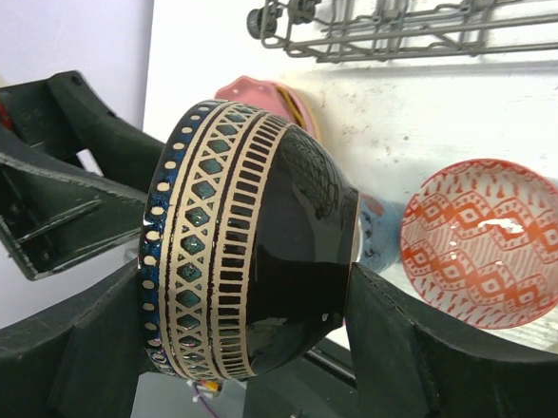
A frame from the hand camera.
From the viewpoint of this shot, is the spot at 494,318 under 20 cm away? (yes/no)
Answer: No.
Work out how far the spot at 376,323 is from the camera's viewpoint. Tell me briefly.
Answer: The z-distance from the camera to the spot at 376,323 is 10.2 cm.
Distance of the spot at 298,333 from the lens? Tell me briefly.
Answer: The depth of the spot at 298,333 is 13.3 cm.
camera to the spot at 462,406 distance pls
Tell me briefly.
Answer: From the lens, the spot at 462,406 is about 6.1 cm away.
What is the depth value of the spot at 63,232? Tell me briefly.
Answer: The range from the camera to the spot at 63,232 is 20.5 cm.
